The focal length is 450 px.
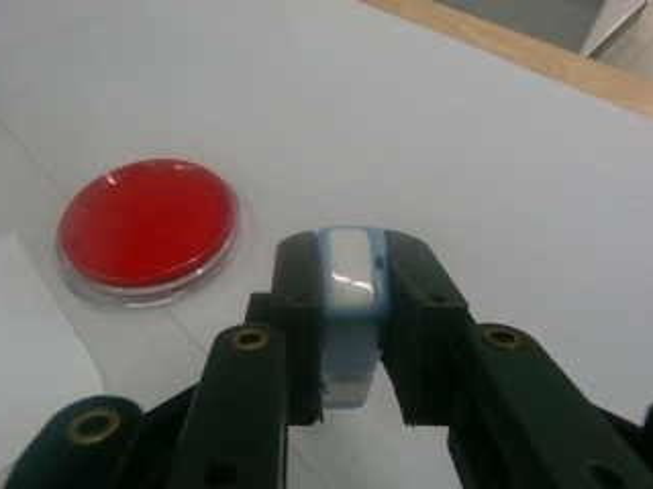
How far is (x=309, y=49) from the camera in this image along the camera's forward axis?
1.090 ft

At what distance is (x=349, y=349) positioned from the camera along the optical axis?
0.093 m

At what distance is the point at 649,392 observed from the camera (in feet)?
0.561

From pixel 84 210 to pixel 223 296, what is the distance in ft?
0.251

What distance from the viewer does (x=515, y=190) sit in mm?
241

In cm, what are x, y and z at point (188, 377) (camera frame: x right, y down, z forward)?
(-5.2, 5.0, 16.4)

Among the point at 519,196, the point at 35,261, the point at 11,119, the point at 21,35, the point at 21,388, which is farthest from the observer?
the point at 21,35

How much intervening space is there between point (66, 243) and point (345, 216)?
0.127 meters

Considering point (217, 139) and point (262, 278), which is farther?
point (217, 139)

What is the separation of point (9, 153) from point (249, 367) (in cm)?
25.4

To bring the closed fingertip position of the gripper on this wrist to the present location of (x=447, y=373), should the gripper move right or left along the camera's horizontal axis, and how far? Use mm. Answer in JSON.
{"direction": "right", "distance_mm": 17}

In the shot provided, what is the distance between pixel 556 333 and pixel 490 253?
4.5cm

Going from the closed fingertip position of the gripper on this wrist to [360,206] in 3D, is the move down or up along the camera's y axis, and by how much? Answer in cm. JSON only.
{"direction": "up", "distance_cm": 2.6}

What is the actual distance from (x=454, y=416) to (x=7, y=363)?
0.169 meters

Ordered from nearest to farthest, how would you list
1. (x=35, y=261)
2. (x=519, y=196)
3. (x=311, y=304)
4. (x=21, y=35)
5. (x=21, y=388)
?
(x=311, y=304) < (x=21, y=388) < (x=35, y=261) < (x=519, y=196) < (x=21, y=35)

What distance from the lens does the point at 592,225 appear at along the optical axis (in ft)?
0.745

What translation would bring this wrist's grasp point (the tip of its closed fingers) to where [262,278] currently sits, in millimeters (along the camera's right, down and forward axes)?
(-33, 8, 82)

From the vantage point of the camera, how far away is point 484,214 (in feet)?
0.746

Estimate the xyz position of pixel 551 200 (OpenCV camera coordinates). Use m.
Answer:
(0.119, -0.023, 0.237)

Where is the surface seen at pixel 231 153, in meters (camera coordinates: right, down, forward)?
(-0.054, -0.052, 0.250)

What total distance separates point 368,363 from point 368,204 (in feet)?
0.460

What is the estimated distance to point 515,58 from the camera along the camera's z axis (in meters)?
0.375

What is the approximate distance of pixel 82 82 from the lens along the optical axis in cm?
29.1

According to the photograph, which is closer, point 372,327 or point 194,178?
point 372,327

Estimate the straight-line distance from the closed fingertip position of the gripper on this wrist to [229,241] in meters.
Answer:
0.093

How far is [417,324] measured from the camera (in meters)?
0.076

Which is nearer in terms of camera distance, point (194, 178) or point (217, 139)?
point (194, 178)
